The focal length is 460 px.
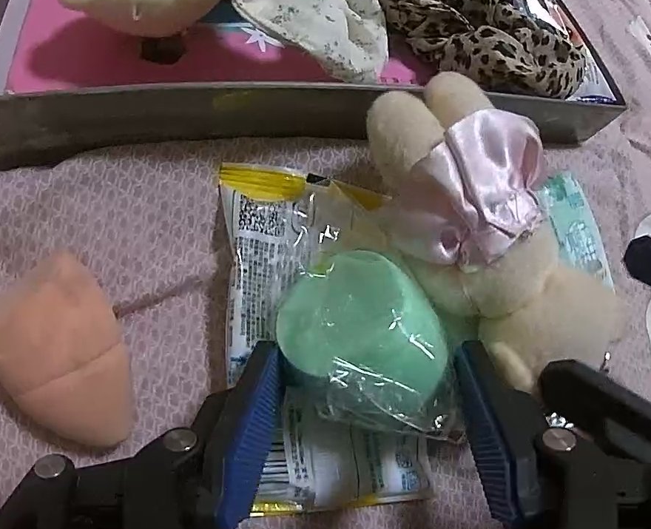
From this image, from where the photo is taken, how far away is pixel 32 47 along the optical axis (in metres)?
0.135

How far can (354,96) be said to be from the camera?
0.144 m

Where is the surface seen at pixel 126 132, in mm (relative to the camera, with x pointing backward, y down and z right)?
(-131, -41, -64)

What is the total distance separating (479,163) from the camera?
0.111 m

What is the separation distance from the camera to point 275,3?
0.130 metres

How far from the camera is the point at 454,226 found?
4.43 inches

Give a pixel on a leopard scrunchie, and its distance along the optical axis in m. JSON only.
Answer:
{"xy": [481, 21], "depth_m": 0.183}

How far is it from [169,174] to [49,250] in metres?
0.047

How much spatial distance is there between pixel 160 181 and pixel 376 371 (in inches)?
3.58

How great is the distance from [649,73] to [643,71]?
0.011 metres

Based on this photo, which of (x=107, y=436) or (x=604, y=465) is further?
(x=107, y=436)

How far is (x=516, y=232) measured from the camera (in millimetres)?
114

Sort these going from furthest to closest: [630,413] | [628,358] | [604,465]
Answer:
[628,358], [630,413], [604,465]

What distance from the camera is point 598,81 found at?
20.4cm

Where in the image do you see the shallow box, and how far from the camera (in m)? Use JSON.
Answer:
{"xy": [273, 120], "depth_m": 0.147}

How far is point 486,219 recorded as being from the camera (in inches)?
4.39

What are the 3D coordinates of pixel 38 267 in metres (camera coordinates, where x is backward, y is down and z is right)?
(-0.108, 0.002, -0.079)

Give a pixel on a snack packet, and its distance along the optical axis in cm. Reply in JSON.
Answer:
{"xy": [267, 235], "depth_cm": 14.2}

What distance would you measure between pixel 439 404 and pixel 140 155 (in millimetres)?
118

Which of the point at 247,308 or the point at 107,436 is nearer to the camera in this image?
the point at 107,436
